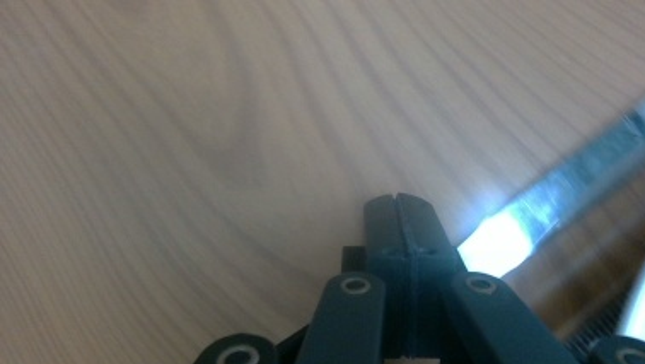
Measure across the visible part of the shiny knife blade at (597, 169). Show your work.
Physical size ≈ 1.4 cm
Endpoints: (582, 149), (612, 188)
Apparent size = √((612 - 582)² + (188 - 149)²) = 49 px
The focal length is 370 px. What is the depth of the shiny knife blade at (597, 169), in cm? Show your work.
Depth = focal length · physical size / apparent size = 370 · 1.4 / 49 = 10.6 cm
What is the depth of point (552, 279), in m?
0.104
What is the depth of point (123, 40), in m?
0.123
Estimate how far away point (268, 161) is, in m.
0.114
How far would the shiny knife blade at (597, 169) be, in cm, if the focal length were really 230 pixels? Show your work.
Depth = focal length · physical size / apparent size = 230 · 1.4 / 49 = 6.6 cm
